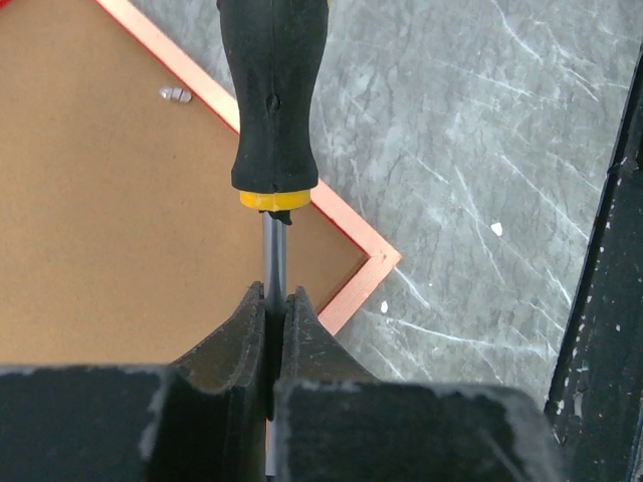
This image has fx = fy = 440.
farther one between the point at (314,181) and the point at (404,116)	The point at (404,116).
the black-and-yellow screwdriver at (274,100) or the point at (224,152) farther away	The point at (224,152).
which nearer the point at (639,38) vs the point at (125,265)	The point at (125,265).
